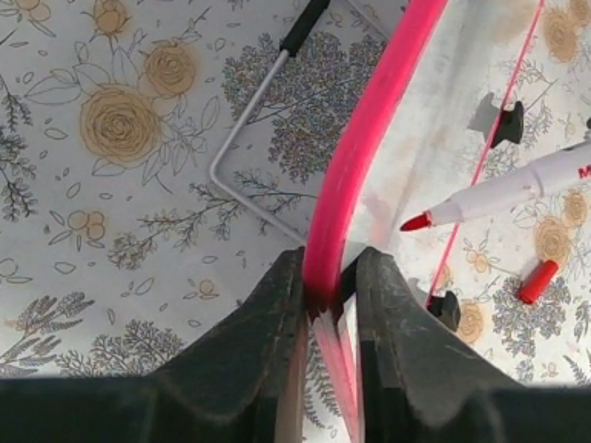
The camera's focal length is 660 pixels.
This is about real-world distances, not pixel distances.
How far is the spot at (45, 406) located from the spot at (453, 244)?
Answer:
The distance is about 16.5 inches.
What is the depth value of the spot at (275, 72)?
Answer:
Its depth is about 15.0 inches.
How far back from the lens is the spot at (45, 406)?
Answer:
It's about 1.4 inches away.
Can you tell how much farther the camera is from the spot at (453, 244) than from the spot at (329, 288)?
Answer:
12.4 inches behind.
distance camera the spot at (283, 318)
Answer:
Somewhere near 4.0 inches.
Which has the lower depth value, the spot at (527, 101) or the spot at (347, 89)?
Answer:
the spot at (347, 89)
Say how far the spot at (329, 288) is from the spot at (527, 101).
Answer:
About 16.4 inches, straight-line.
